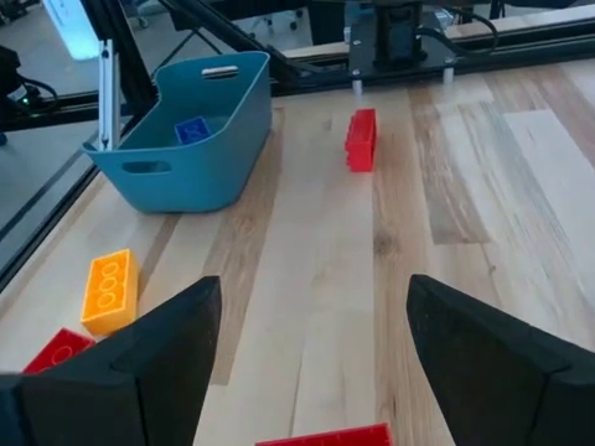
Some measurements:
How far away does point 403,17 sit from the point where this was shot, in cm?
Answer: 47.3 centimetres.
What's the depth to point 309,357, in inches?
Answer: 9.8 inches.
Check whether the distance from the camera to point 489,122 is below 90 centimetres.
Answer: Yes.
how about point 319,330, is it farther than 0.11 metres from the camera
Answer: Yes.
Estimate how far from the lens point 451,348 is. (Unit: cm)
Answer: 8.5 centimetres.
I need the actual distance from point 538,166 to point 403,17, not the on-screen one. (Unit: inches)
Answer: 9.6 inches.
